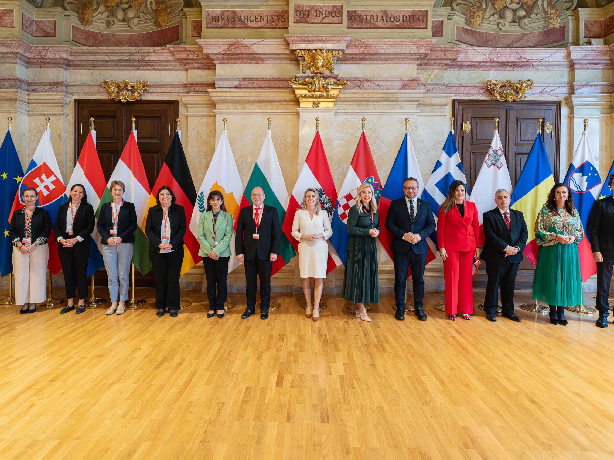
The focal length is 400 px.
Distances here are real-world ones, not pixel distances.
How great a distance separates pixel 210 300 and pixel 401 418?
3082mm

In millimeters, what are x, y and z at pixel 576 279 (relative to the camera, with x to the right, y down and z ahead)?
(3122, 572, 4575)

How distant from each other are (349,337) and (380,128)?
3361 millimetres

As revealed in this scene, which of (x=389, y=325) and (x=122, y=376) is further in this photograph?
(x=389, y=325)

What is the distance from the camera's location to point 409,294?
6027 millimetres

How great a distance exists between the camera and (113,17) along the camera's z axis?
691 centimetres

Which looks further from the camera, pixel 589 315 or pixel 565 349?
pixel 589 315

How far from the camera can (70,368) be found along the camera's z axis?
3.41 m

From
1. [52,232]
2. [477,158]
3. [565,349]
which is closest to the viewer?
[565,349]

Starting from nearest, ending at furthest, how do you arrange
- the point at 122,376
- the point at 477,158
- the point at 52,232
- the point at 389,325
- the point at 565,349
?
the point at 122,376 → the point at 565,349 → the point at 389,325 → the point at 52,232 → the point at 477,158

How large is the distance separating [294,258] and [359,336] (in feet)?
7.39

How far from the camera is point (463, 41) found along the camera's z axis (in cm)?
666

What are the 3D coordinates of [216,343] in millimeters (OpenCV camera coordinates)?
(-917, 1147, 4061)

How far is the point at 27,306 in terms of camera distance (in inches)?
207

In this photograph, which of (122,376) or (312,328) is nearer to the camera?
(122,376)

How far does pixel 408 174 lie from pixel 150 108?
4300mm

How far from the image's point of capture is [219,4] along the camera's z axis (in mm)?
6222

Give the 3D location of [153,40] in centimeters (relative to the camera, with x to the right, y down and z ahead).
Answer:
(-263, -327, 691)

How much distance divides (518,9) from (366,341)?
6.26 m

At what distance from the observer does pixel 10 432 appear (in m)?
2.47

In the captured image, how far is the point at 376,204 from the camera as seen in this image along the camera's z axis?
5.02 meters

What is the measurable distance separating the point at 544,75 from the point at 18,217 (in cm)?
792

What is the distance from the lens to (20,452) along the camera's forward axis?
2.27m
